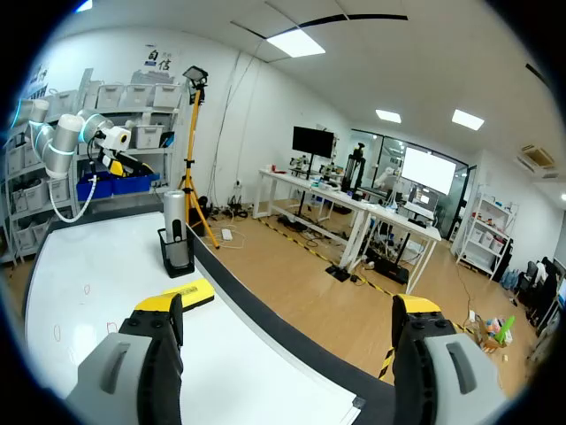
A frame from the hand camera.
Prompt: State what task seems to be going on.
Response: Possibly handling the yellow object on the table

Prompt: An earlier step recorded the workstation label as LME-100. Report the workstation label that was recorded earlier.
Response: The recorded workstation label was LME-100.

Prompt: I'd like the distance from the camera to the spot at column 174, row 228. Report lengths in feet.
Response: ~1.2 feet

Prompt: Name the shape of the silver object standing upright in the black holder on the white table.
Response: A tall cylinder

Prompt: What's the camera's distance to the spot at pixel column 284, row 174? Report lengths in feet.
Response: ~8.2 feet

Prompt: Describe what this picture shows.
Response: A wide-angle view of a robotics workspace with a white table in front, a robot arm at the left, two yellow-tipped gripper fingers at the bottom, and shelves, desks and monitors around the room.

